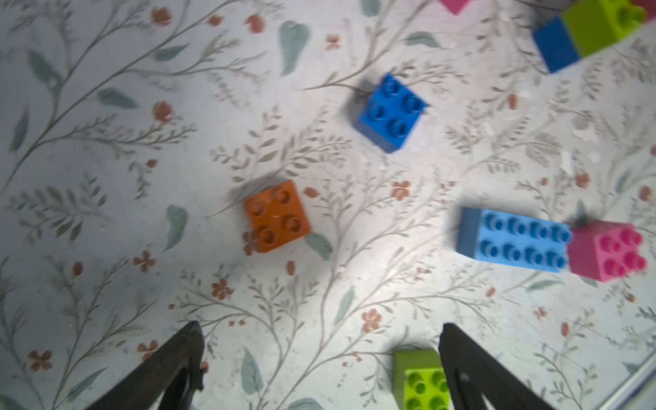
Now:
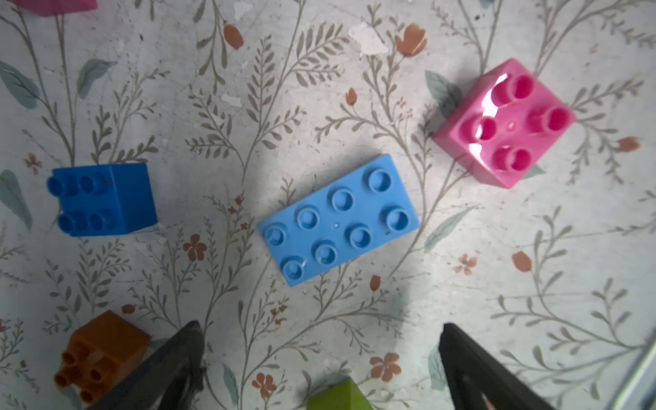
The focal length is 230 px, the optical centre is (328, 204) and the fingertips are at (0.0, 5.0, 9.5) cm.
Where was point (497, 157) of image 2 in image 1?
[608, 264]
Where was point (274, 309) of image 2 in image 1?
[420, 268]
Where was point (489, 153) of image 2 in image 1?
[605, 259]
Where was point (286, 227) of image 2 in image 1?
[500, 223]
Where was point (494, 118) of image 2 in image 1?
[621, 246]
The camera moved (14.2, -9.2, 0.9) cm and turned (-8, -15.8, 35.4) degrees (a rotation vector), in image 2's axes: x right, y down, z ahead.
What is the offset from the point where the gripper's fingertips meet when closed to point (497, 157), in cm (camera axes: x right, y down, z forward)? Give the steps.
In image 1: (608, 264)
Lens distortion: small
With the camera's turn undone = (608, 264) rotated by (8, 15.8, -35.4) degrees = (827, -51)
Shift in x = 827 − 497 = 330 px
Pixels from centre = 827 − 328 = 499 px
Depth = (focal length × move right − pixels from centre × move ahead) / shift = (230 × 14.2 − 499 × 0.9) / 330 = (3266 − 449.1) / 330 = 2816.9 / 330 = 8.5 cm
Right of the camera = (x − centre x) × depth / focal length = (497 − 328) × 8.5 / 230 = 6.2 cm
Down from the camera = (y − centre y) × depth / focal length = (157 − 204) × 8.5 / 230 = -1.7 cm
Offset = (right, down, depth) − fingertips = (6.2, -1.7, 8.5) − (0.0, 5.0, 9.5) = (6.2, -6.7, -1.0) cm
If I closed now, would that point be between the fingertips? no
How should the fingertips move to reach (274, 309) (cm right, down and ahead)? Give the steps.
In image 1: (420, 268)
Lens distortion: small
With the camera's turn undone = (420, 268) rotated by (8, 15.8, -35.4) degrees = (515, 148)
Shift in x = 515 − 274 = 241 px
Pixels from centre = 515 − 328 = 187 px
Depth = (focal length × move right − pixels from centre × move ahead) / shift = (230 × 14.2 − 187 × 0.9) / 241 = (3266 − 168.3) / 241 = 3097.7 / 241 = 12.9 cm
Right of the camera ≈ -3.0 cm
Down from the camera ≈ 5.5 cm
Offset = (right, down, depth) − fingertips = (-3.0, 5.5, 12.9) − (0.0, 5.0, 9.5) = (-3.0, 0.5, 3.4) cm
If I closed now, would that point be between the fingertips? no
